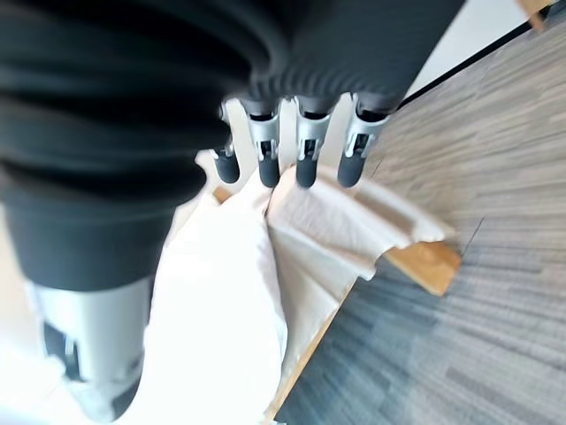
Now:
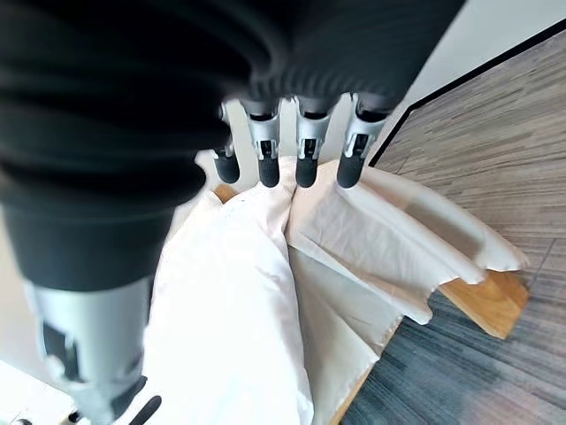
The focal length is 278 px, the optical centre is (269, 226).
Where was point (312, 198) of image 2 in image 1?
[284, 190]
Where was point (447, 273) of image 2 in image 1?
[387, 242]
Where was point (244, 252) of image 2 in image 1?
[237, 230]
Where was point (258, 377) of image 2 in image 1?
[248, 313]
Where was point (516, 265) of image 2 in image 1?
[442, 236]
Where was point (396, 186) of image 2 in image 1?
hidden
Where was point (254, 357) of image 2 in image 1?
[245, 300]
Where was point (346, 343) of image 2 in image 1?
[314, 295]
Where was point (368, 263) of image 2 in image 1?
[327, 236]
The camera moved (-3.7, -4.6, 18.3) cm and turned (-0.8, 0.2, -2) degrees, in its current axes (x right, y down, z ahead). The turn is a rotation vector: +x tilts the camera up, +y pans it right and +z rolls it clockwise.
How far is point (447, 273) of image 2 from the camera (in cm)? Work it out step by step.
Match in image 1: (387, 242)
Lens distortion: small
With the camera's turn undone = (387, 242) rotated by (0.8, -0.2, 2) degrees = (385, 242)
Shift in x = 385 - 447 = -62 px
Pixels from centre = 385 - 269 = 116 px
Depth = (focal length * move right - pixels from centre * move ahead) / shift = (278 * (-3.7) - 116 * 18.3) / (-62) = (-1028.6 - 2122.8) / (-62) = -3151.4 / (-62) = 50.8 cm
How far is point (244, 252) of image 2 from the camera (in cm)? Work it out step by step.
Match in image 1: (237, 230)
Lens distortion: small
With the camera's turn undone = (237, 230) rotated by (0.8, -0.2, 2) degrees = (236, 225)
Shift in y = 225 - 252 = -27 px
Pixels from centre = 225 - 226 = -1 px
Depth = (focal length * move down - pixels from centre * move ahead) / shift = (278 * (-4.6) - (-1) * 18.3) / (-27) = (-1278.8 - (-18.3)) / (-27) = -1260.5 / (-27) = 46.7 cm
